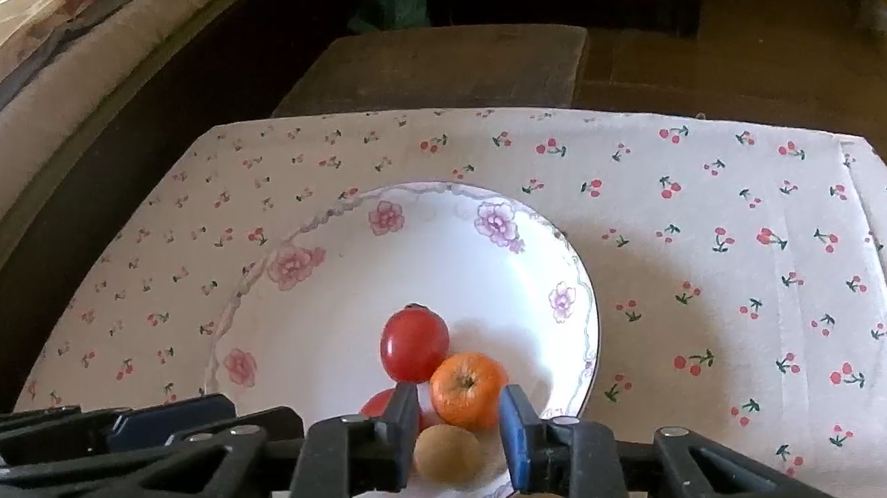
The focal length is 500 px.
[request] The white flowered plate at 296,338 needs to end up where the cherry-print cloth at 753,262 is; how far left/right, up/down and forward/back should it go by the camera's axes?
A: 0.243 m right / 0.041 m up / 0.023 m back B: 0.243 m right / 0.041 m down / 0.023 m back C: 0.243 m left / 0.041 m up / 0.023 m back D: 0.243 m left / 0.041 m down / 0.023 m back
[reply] A: 0.243 m right / 0.041 m up / 0.023 m back
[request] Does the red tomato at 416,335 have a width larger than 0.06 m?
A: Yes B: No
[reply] B: No
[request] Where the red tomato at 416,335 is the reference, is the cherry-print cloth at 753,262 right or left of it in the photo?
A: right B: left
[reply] A: right
